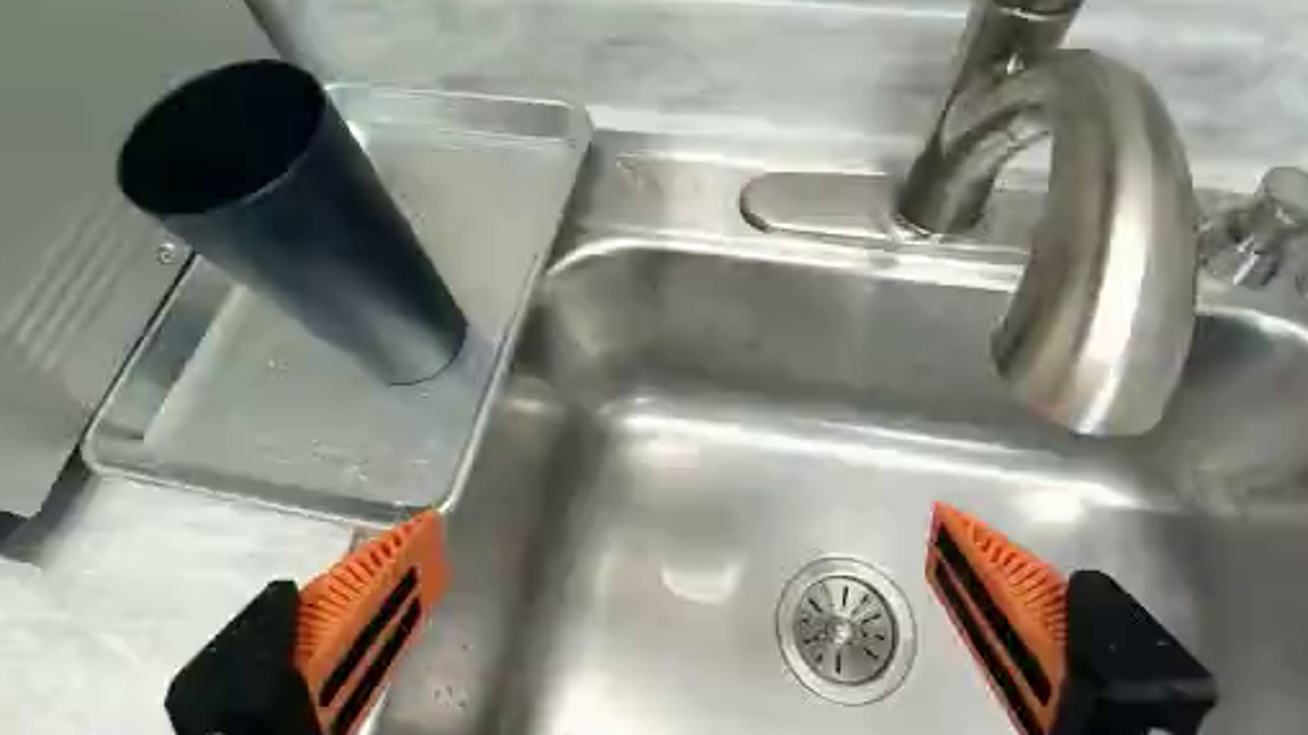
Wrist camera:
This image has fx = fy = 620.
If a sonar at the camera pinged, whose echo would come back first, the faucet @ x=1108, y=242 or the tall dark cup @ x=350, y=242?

The faucet.

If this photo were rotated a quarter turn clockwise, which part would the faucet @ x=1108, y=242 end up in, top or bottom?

Bottom.

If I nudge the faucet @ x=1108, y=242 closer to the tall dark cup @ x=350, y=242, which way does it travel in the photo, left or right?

Left.

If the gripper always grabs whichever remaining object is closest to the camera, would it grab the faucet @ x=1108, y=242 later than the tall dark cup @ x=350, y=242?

No.

